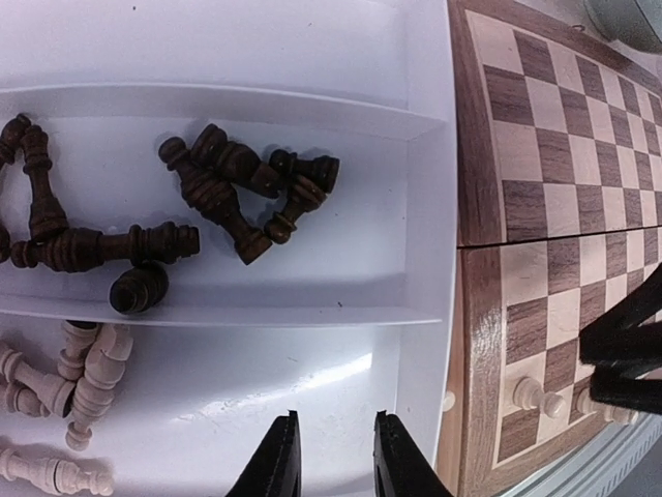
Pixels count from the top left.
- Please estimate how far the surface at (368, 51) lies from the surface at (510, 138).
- 8.1 centimetres
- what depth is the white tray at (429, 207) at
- 14.9 centimetres
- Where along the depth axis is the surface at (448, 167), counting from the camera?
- 13.7 centimetres
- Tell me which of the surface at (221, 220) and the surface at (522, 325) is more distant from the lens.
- the surface at (522, 325)
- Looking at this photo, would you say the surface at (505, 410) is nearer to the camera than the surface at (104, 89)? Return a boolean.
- false
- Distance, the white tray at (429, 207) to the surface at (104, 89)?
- 13.8 centimetres
